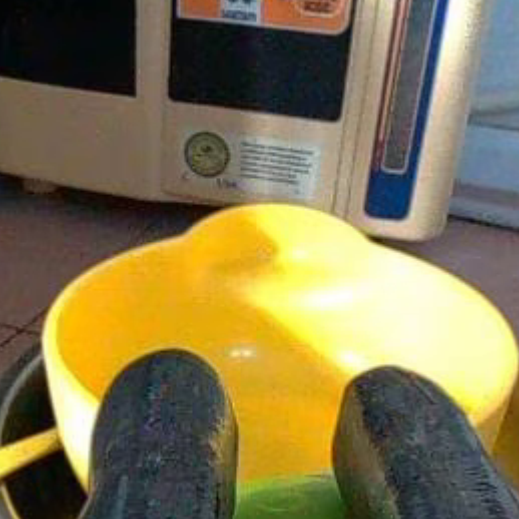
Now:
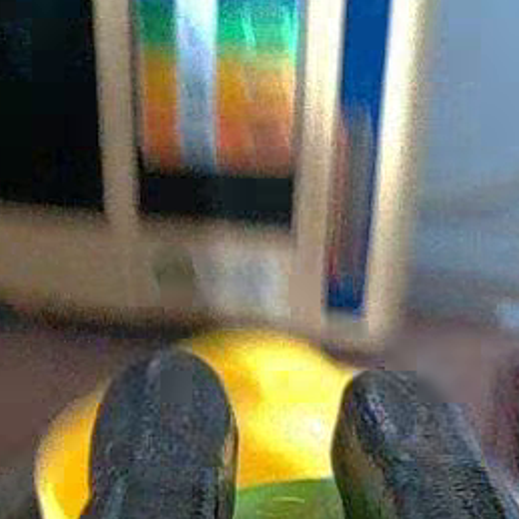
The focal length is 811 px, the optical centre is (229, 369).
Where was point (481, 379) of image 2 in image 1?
out of view
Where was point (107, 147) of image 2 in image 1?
[139, 9]
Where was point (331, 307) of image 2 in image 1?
[373, 200]
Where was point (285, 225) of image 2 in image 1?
[330, 106]
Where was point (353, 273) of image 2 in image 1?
[400, 163]
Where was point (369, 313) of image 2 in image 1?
[414, 209]
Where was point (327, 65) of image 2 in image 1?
out of view
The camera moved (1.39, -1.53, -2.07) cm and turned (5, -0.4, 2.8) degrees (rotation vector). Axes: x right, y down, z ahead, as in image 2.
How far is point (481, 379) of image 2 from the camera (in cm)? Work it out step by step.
Match in image 1: out of view, so can't triangulate
Estimated depth ≈ 37.9 cm
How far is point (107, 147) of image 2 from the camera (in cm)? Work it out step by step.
Match in image 1: (139, 9)
Lens distortion: small
Corrected for the turn = (139, 9) rotated by (-5, 0.4, -2.8) degrees = (132, 95)
Shift in y = 95 - 147 = -52 px
Pixels from centre = 95 - 369 = -274 px
Depth = (focal length · move down - pixels from centre · move ahead) / shift = (811 · (-1.53) - (-274) · (-2.07)) / (-52) = (-1240.83 - 567.18) / (-52) = -1808.01 / (-52) = 34.8 cm
